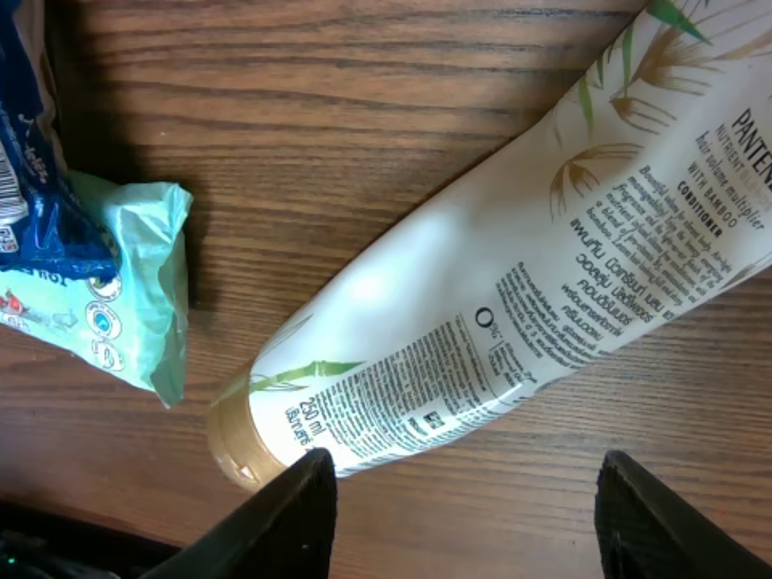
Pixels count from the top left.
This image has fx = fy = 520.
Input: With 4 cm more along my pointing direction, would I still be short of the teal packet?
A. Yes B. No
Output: A. Yes
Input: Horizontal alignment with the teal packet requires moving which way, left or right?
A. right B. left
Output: B. left
